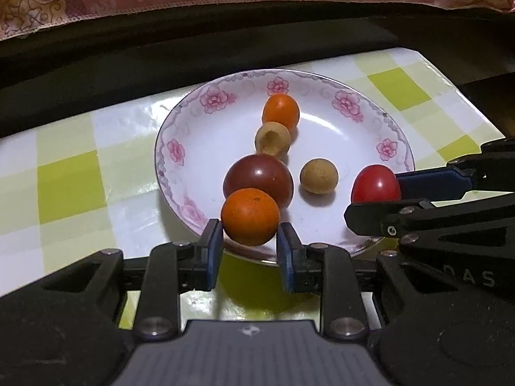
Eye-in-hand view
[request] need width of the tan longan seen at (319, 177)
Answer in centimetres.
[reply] around 2.8 cm
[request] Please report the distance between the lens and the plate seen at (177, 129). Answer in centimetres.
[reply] around 23.7 cm
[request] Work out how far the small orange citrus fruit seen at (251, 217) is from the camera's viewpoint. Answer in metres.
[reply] around 0.146 m
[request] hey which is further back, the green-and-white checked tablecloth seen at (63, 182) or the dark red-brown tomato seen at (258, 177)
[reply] the green-and-white checked tablecloth
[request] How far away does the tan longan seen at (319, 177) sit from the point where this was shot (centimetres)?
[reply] around 21.6 cm
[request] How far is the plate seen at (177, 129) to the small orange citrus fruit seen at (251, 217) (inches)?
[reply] around 4.6 in
